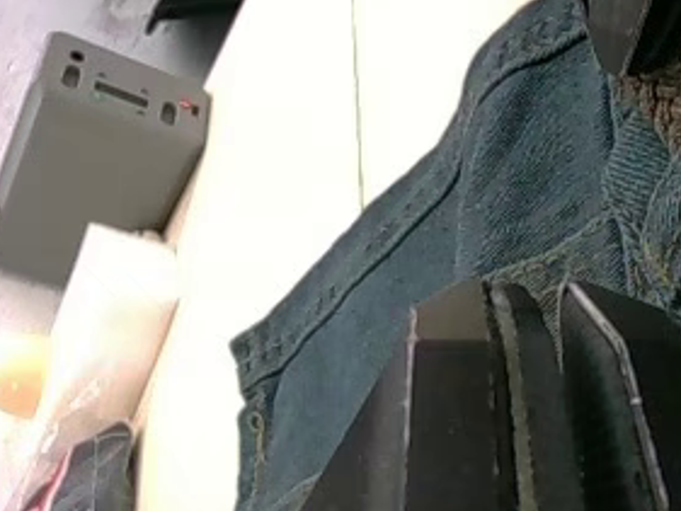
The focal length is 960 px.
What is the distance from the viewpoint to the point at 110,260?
0.593 m

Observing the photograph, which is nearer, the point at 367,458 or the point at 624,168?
the point at 367,458

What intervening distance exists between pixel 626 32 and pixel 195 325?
395 mm

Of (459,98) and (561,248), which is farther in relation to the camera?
(459,98)

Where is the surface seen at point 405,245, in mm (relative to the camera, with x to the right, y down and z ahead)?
(18, -3, 270)

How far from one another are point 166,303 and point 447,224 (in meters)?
0.352

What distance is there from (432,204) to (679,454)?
196 millimetres

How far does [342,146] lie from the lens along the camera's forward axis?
1.213ft

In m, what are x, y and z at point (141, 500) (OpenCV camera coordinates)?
(-0.103, 0.127, 0.505)

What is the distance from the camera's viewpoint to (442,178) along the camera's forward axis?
258 mm

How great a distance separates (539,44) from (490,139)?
2.6 centimetres

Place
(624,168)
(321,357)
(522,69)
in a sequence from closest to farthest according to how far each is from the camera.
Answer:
(624,168) → (522,69) → (321,357)

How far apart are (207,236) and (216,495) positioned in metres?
0.215

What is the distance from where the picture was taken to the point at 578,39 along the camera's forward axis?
0.717ft

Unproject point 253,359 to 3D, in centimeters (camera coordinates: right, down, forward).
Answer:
(-3.3, 4.0, 36.8)

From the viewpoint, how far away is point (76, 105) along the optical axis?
0.629 meters

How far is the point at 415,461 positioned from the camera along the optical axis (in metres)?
0.065

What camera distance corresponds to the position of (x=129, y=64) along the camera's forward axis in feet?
2.211

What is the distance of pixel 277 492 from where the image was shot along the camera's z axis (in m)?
0.310

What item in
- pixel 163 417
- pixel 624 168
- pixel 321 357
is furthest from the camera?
pixel 163 417

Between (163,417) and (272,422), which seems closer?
(272,422)

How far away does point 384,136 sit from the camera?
1.084 feet

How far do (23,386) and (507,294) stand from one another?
55.5 cm
